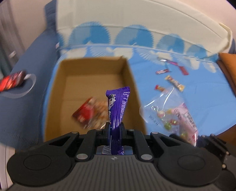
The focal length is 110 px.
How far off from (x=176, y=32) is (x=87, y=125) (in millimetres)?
822

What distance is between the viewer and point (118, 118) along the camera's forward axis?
0.142m

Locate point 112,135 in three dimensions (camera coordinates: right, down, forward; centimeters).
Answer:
(-0.3, 4.7, 13.3)

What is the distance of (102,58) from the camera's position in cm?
43.1

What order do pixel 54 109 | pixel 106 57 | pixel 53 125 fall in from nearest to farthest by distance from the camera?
pixel 53 125 → pixel 54 109 → pixel 106 57

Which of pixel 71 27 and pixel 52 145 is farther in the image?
pixel 71 27

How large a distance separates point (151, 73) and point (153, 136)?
540 mm

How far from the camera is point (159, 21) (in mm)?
546

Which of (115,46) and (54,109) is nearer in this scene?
(54,109)

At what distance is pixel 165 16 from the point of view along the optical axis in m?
0.513

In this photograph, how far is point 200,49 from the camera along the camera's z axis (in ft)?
2.218

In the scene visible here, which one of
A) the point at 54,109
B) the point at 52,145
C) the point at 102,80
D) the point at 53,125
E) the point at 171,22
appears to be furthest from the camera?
the point at 171,22

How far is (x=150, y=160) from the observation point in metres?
0.055

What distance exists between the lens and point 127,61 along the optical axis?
1.391 feet

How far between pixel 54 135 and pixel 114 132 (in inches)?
10.20

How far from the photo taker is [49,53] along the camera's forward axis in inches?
18.64

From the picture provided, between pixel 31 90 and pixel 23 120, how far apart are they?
0.382ft

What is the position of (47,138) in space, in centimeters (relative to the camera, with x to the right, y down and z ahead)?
(-18.6, 11.3, 24.6)

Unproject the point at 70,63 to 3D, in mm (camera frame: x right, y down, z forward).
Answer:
(-188, -148, 423)

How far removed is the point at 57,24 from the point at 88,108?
542mm

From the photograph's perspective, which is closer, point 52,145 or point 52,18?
point 52,145

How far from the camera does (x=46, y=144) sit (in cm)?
6.5

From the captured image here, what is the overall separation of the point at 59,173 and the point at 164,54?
2.738ft
